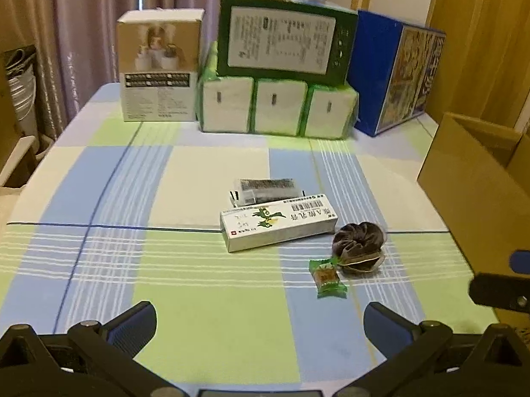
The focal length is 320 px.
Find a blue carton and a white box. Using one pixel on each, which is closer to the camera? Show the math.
Blue carton: at (396, 55), depth ~ 44.5 cm
White box: at (301, 217), depth ~ 34.8 cm
Comparison: 34.8 < 44.5
Closer: white box
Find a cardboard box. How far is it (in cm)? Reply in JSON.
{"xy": [158, 44], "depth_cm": 41.7}
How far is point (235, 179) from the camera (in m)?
0.39
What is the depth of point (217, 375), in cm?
24.0
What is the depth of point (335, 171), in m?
0.47
